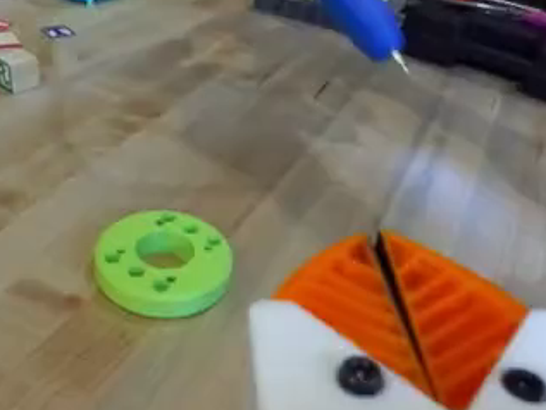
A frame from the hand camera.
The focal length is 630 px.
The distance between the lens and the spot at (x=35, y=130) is 52.8 cm.
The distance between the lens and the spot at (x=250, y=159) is 54.6 cm.
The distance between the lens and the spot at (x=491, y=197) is 55.8 cm.
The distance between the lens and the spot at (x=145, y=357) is 34.9 cm.
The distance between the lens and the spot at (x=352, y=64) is 76.4 cm.
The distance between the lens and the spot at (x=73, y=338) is 35.1 cm.
